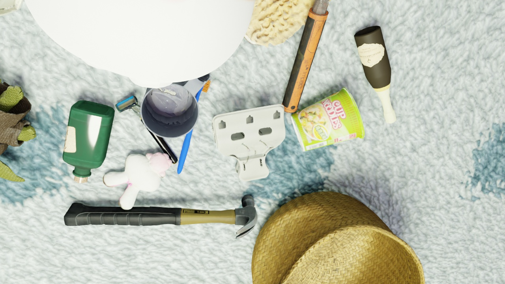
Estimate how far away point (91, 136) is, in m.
0.56
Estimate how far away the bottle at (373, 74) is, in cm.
66.1
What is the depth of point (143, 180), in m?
0.61
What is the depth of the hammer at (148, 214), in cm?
64.6
